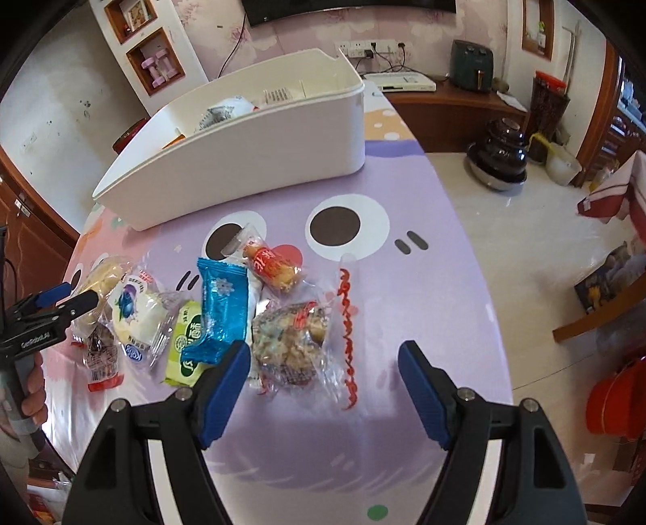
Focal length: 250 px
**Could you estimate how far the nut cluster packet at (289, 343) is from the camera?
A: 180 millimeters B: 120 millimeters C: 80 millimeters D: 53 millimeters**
B: 120 millimeters

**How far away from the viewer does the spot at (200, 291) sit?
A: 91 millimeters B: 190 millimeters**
B: 190 millimeters

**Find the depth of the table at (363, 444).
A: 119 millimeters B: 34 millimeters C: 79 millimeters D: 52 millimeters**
A: 119 millimeters

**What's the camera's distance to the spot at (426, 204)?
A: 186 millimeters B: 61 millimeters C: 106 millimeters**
A: 186 millimeters

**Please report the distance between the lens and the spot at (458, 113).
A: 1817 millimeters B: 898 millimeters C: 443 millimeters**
B: 898 millimeters

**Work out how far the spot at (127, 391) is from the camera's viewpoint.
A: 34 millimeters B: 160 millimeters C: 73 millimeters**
B: 160 millimeters

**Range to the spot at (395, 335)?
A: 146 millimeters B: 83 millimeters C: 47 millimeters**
A: 146 millimeters

